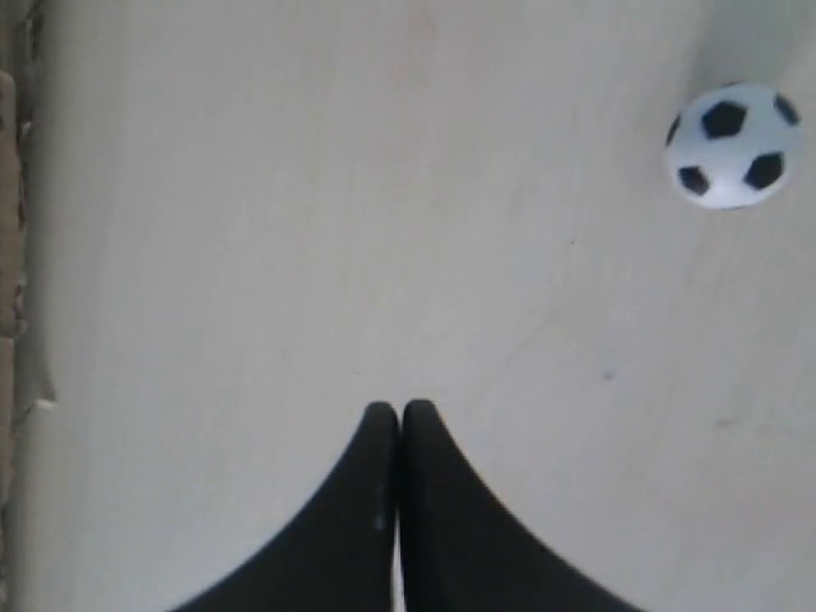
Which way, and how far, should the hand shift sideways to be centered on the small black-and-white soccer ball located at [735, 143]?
8.9cm right.
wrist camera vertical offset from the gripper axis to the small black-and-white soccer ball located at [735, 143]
4.7cm up.
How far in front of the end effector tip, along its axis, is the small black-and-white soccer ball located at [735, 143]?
Roughly 7.0cm.
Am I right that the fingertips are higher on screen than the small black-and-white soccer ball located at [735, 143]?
No.
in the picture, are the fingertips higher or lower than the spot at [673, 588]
Higher.
